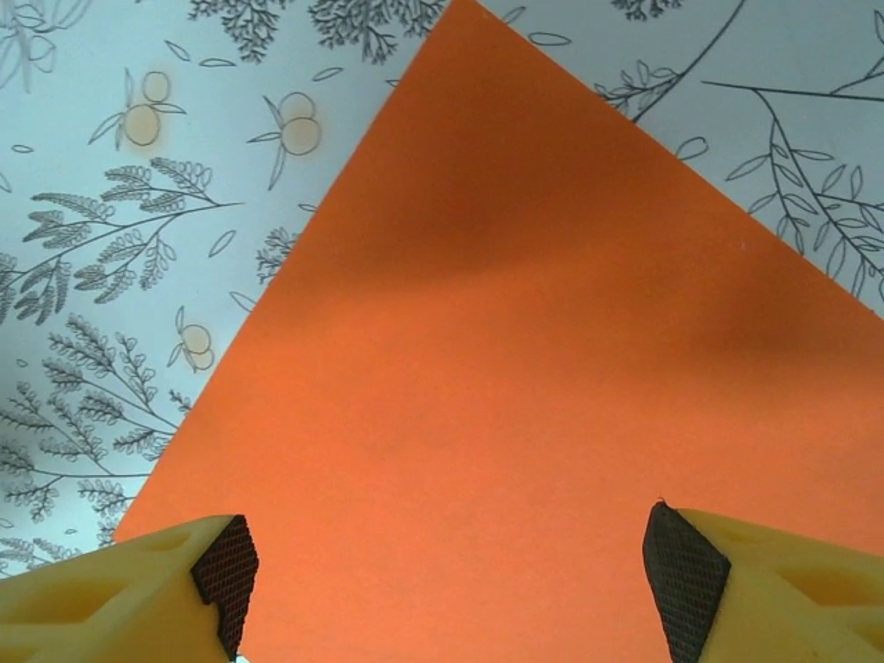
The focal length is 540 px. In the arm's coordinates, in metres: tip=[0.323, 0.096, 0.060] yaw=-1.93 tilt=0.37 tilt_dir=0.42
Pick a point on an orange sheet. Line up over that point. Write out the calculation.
Orange sheet: at (522, 334)
Going straight down, the gripper lands at: (499, 436)
Error right in the picture ≈ 0.006 m
Error up in the picture ≈ 0.027 m
Picture right, in the arm's axes = (cos(yaw), sin(yaw)) = (cos(-1.93), sin(-1.93)) = (-0.352, -0.936)
Picture up, in the arm's axes = (-sin(yaw), cos(yaw)) = (0.936, -0.352)
Move = error right · picture right + error up · picture up = 0.006 · (-0.352, -0.936) + 0.027 · (0.936, -0.352) = (0.023, -0.015) m
Target = tip + move = (0.323, 0.096) + (0.023, -0.015) = (0.346, 0.081) m
Distance to move = √(0.023² + (-0.015)²) = 0.027 m
Lined up to begin with (within 0.02 m)? 0.027 ≥ 0.02, so no
